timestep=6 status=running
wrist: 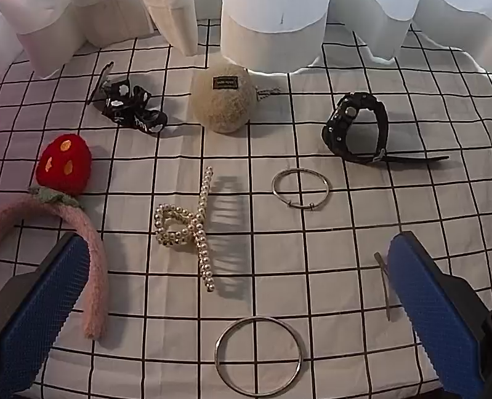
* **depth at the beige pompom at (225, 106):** 35.4 centimeters
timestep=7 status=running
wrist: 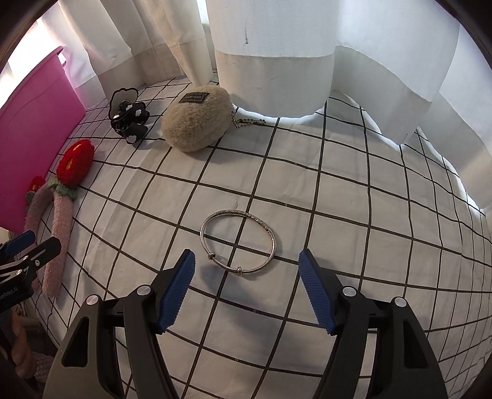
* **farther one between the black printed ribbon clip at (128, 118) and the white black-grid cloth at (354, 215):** the black printed ribbon clip
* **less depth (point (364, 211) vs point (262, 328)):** point (262, 328)
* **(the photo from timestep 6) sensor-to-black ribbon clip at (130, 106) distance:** 36.4 centimeters
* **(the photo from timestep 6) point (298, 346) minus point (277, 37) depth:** -5.0 centimeters
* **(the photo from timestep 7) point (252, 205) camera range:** 14.1 centimeters
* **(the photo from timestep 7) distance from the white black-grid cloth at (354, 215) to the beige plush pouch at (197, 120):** 14.4 centimeters
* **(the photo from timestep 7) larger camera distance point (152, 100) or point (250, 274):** point (152, 100)
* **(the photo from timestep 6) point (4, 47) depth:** 40.9 centimeters
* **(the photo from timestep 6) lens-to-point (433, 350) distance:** 8.2 centimeters
